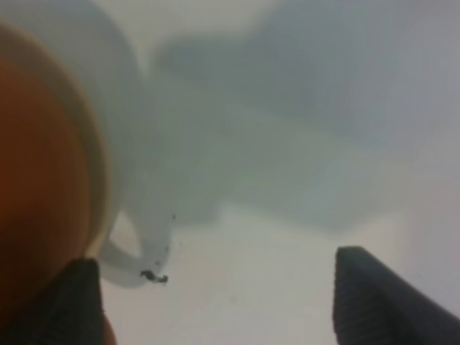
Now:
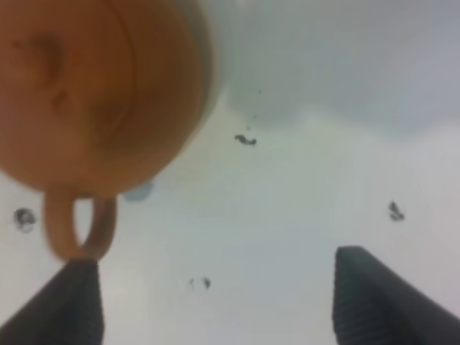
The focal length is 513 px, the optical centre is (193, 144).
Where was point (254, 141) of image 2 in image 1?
[165, 278]
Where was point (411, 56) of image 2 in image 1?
[356, 180]
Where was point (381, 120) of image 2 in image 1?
[320, 255]
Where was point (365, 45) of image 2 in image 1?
[302, 166]
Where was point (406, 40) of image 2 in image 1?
[350, 161]
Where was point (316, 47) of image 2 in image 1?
[244, 165]
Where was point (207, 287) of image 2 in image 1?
out of view
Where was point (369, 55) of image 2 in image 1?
[306, 177]
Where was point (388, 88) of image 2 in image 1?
[329, 217]
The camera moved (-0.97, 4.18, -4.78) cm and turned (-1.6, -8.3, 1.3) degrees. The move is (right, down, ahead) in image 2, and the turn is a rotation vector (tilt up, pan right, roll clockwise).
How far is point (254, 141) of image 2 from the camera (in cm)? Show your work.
In image 1: (165, 278)
Lens distortion: small
Without the rotation = (165, 278) rotated by (1.6, 8.3, -1.3) degrees = (242, 263)
Parallax in y = 263 - 141 = 122 px
Pixels from centre = 263 - 144 = 119 px
Depth = (focal length · move down - pixels from centre · move ahead) / parallax = (513 · 4.18 - 119 · (-4.78)) / 122 = (2144.34 - (-568.82)) / 122 = 2713.16 / 122 = 22.2 cm
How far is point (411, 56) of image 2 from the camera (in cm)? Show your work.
In image 1: (356, 180)
Lens distortion: small
Without the rotation = (356, 180) rotated by (1.6, 8.3, -1.3) degrees = (443, 163)
Parallax in y = 163 - 56 = 107 px
Pixels from centre = 163 - 144 = 19 px
Depth = (focal length · move down - pixels from centre · move ahead) / parallax = (513 · 4.18 - 19 · (-4.78)) / 107 = (2144.34 - (-90.82)) / 107 = 2235.16 / 107 = 20.9 cm
